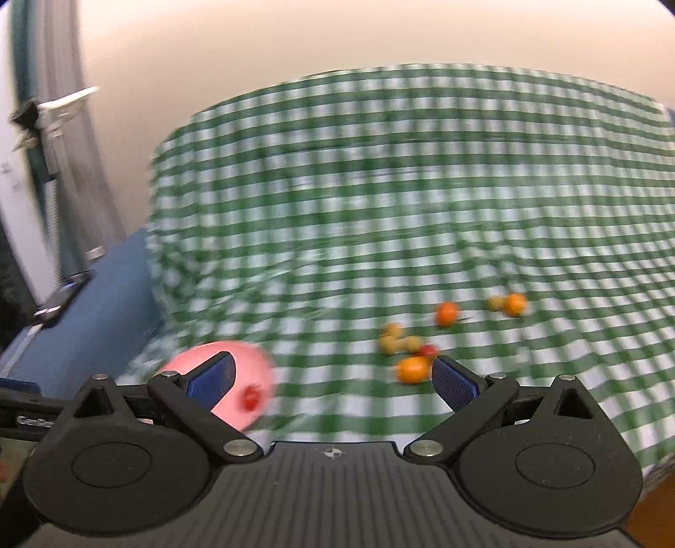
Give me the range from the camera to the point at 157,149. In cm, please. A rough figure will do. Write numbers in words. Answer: Seventy centimetres
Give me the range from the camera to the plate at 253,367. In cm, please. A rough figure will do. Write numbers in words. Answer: Forty-five centimetres
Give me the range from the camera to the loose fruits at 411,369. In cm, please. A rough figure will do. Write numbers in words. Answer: Thirty-nine centimetres
